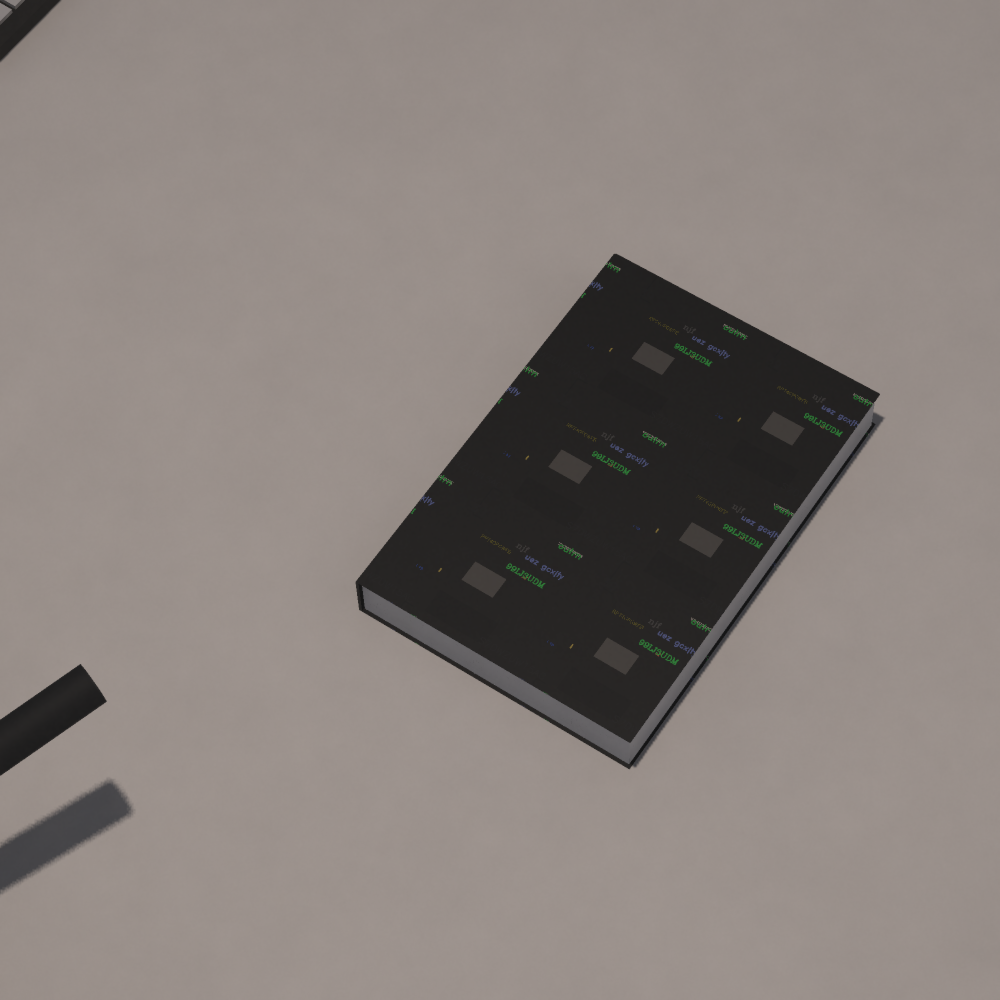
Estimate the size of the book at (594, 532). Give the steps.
True size ≈ 25.1 cm
Edge pixels: (486, 684), (744, 322)
Size in pixels = √((744 − 486)² + (684 − 322)²) = 445 px
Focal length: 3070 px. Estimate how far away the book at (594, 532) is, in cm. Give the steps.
Distance = focal length × true size / size in pixels = 3070 × 25.1 / 445 = 173.2 cm
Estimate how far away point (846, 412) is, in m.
1.65
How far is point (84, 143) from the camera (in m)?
1.79
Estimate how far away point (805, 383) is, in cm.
165.8
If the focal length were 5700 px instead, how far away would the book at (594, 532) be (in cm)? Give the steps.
Distance = focal length × true size / size in pixels = 5700 × 25.1 / 445 = 321.5 cm
